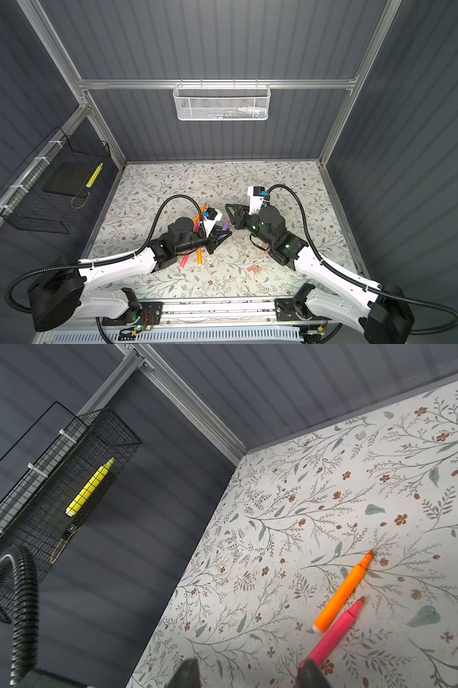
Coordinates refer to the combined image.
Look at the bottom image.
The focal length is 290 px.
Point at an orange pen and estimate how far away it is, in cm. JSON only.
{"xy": [342, 593], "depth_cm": 37.1}
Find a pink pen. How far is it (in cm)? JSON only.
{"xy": [336, 634], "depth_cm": 35.0}
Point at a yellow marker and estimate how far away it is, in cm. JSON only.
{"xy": [90, 489], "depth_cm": 51.4}
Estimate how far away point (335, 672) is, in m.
0.335
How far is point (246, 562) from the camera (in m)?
0.568
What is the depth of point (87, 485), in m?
0.512
